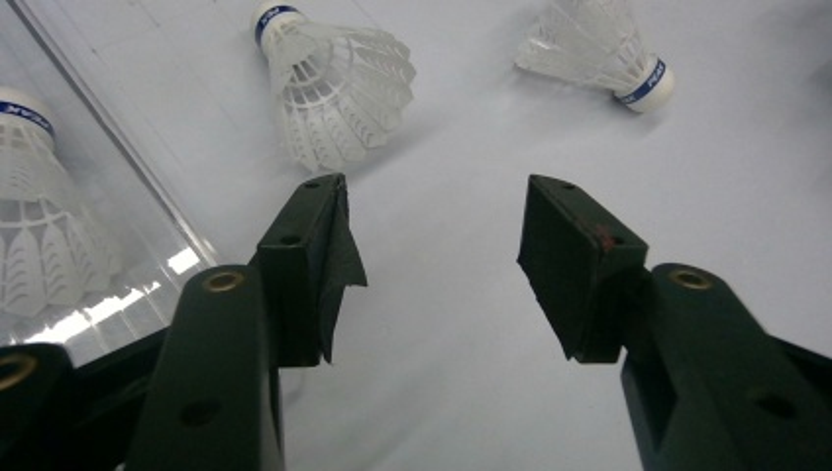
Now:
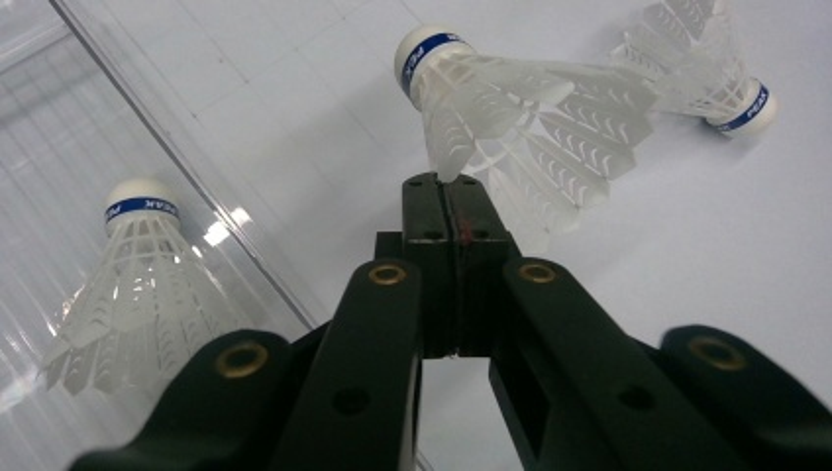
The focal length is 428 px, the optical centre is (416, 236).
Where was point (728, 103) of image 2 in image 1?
[630, 72]
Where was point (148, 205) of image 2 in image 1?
[10, 110]
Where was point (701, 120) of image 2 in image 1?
[611, 95]
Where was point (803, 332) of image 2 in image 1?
hidden
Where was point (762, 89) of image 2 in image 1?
[659, 61]
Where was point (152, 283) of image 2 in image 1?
[0, 189]
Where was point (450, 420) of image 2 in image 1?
[347, 374]
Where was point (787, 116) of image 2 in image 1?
[688, 101]
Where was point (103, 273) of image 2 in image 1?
out of view
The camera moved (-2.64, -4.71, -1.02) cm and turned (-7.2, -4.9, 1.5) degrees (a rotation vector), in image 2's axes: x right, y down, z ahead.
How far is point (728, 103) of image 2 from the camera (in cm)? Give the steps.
Same point in image 1: (630, 72)
Lens distortion: small
Corrected for the turn = (630, 72) rotated by (7.2, 4.9, -1.5) degrees = (688, -10)
Disparity in y = -10 - 103 = -113 px
Pixels from centre = -10 - 236 = -246 px
Depth = (focal length * move down - pixels from centre * move ahead) / disparity = (428 * (-4.71) - (-246) * (-1.02)) / (-113) = (-2015.88 - 250.92) / (-113) = -2266.8 / (-113) = 20.1 cm
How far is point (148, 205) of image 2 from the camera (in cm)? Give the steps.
Same point in image 1: (10, 110)
Lens distortion: small
Corrected for the turn = (10, 110) rotated by (7.2, 4.9, -1.5) degrees = (56, 71)
Disparity in y = 71 - 205 = -134 px
Pixels from centre = 71 - 236 = -165 px
Depth = (focal length * move down - pixels from centre * move ahead) / disparity = (428 * (-4.71) - (-165) * (-1.02)) / (-134) = (-2015.88 - 168.3) / (-134) = -2184.18 / (-134) = 16.3 cm
